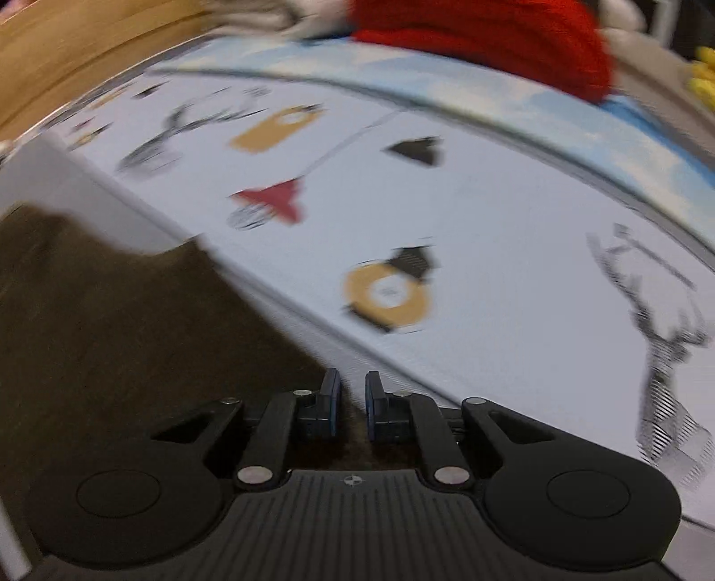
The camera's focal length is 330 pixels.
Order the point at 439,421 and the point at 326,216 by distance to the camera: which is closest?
The point at 439,421.
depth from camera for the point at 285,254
0.246 metres.
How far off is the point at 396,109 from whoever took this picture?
0.389 metres.
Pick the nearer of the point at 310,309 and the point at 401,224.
The point at 310,309.
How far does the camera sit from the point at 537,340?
0.205 metres.
